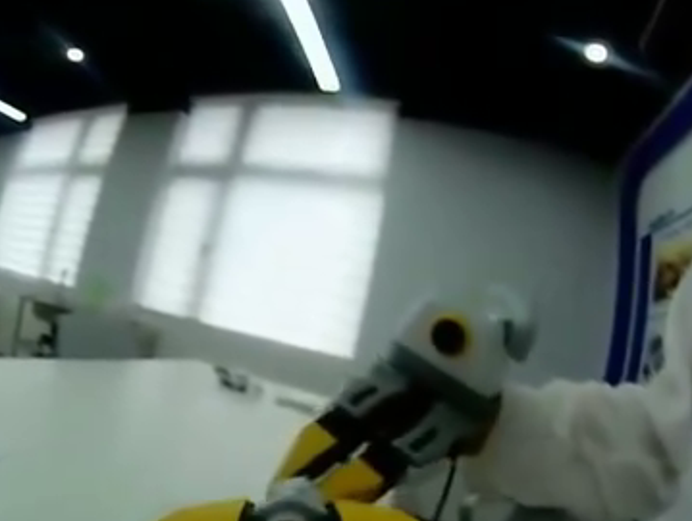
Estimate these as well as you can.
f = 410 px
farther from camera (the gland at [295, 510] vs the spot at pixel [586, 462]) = The spot at pixel [586, 462].
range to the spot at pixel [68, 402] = 0.8 m.
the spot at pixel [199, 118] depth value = 2.8 m.
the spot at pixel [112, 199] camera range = 2.8 m.
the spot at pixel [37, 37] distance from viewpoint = 2.2 m.
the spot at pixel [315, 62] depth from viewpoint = 2.1 m.
